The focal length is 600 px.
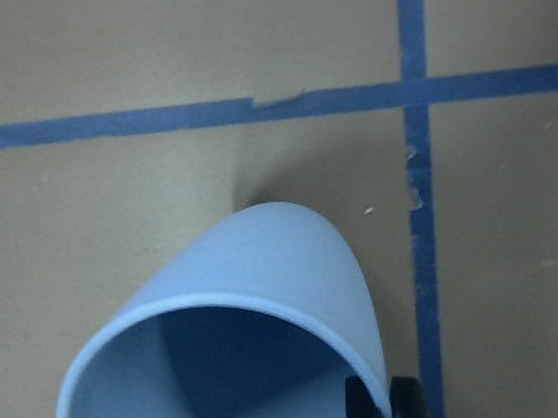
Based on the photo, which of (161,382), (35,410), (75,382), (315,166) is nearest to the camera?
(75,382)

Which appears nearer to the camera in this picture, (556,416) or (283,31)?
(283,31)

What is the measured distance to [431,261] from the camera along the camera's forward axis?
0.245 m

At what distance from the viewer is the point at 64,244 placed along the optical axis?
0.272 metres

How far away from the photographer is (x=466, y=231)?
23.9 cm

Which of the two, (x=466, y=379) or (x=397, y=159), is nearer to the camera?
(x=397, y=159)

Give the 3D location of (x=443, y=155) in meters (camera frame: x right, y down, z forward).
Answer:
(0.065, -0.021, 0.233)

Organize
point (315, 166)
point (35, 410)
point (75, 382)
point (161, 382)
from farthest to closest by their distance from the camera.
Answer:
1. point (35, 410)
2. point (315, 166)
3. point (161, 382)
4. point (75, 382)

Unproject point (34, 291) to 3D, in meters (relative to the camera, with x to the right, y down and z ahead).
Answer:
(-0.109, 0.037, 0.281)

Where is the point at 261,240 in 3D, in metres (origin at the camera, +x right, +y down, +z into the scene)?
(-0.005, 0.010, 0.183)

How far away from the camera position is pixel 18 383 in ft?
0.969

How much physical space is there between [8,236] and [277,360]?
5.31 inches

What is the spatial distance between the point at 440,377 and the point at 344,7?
0.160 meters

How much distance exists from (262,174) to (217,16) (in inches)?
2.52

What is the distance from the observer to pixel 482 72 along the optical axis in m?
0.222

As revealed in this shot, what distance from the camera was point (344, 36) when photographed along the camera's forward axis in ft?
0.747

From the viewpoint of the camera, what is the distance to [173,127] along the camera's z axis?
24.9 cm

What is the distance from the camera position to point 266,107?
24.0cm

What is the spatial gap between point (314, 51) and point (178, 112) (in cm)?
6.0

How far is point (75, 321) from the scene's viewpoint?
0.281 meters

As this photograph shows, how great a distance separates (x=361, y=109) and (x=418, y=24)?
38 mm

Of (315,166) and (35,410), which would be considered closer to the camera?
(315,166)

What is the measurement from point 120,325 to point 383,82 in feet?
0.458
